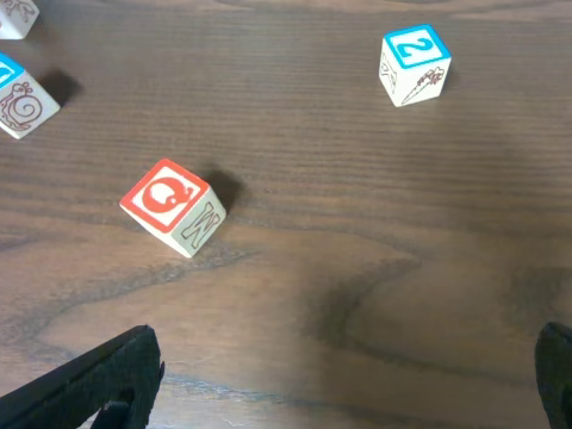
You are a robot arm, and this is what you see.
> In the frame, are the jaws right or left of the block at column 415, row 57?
Left
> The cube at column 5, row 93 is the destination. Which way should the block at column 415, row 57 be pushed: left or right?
Left
